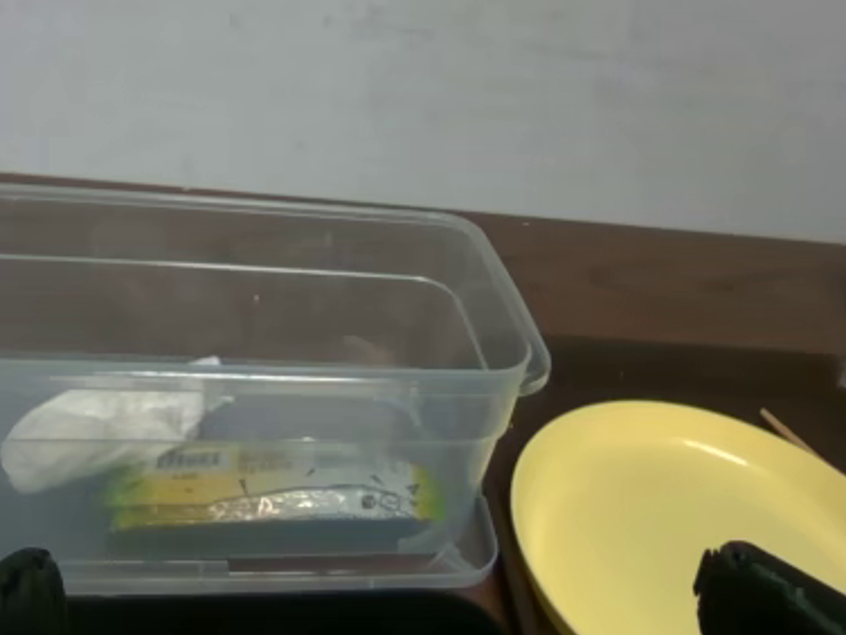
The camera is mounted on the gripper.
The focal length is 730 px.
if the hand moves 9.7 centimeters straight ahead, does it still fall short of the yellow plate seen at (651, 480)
Yes
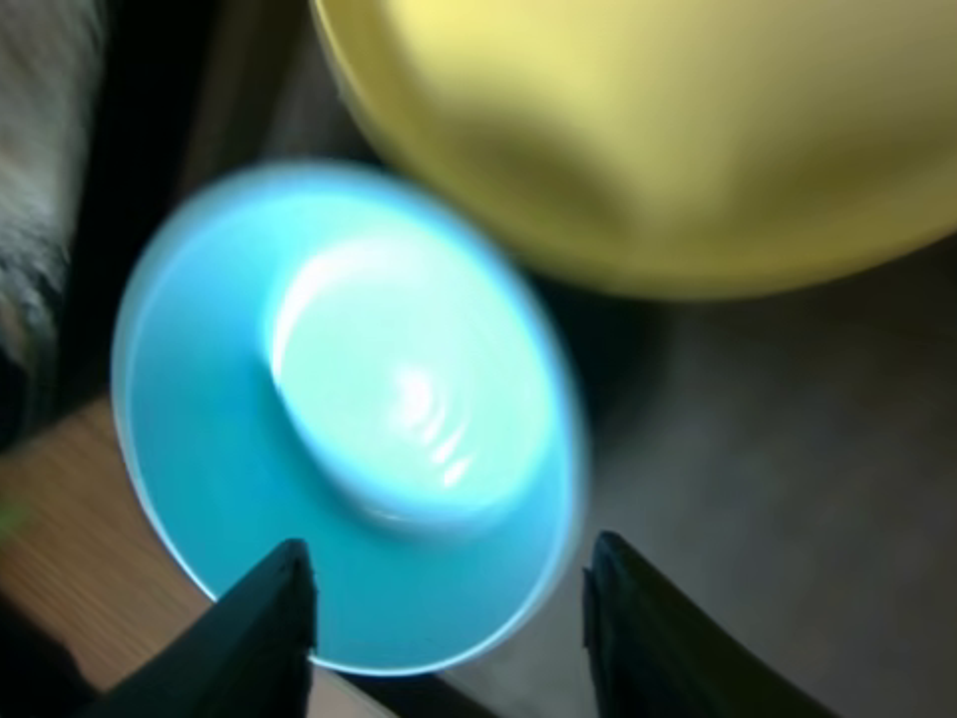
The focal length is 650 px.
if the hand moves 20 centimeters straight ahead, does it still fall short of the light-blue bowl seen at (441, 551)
No
